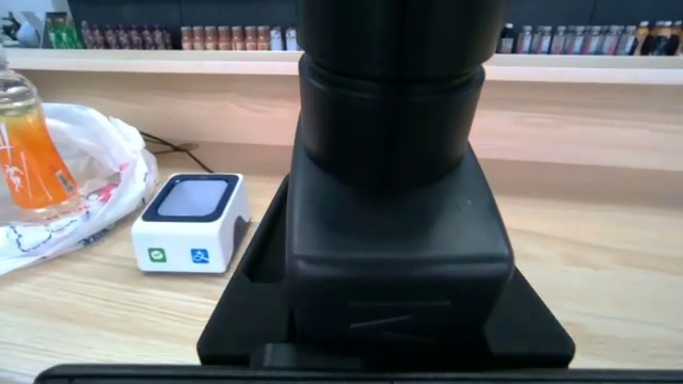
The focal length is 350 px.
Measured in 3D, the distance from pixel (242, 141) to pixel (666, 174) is twenty-nine inches.
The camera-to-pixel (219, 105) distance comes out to twenty-six inches.
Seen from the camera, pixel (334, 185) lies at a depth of three inches.
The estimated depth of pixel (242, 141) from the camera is twenty-seven inches.
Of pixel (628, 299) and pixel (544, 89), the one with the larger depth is pixel (544, 89).
